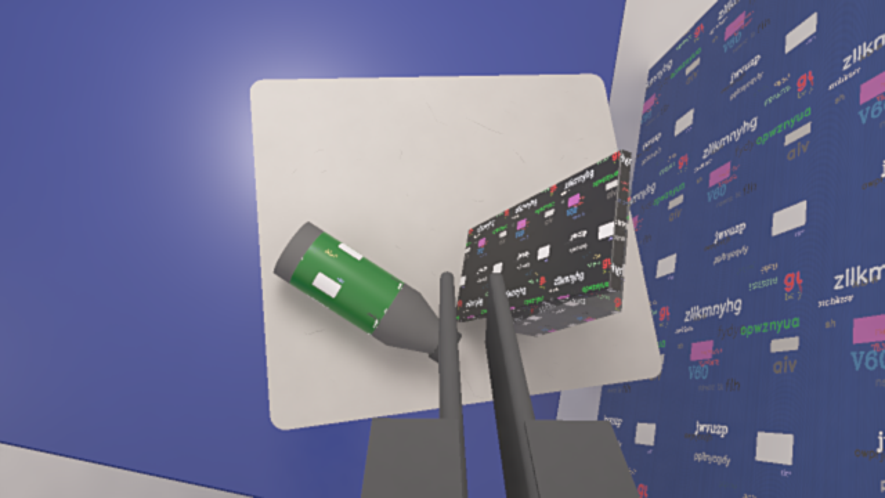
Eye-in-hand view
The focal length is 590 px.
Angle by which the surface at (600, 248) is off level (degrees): 78 degrees
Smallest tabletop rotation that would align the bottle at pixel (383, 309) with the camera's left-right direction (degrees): 31 degrees
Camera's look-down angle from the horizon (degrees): 72 degrees
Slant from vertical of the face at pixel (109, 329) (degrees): 90 degrees
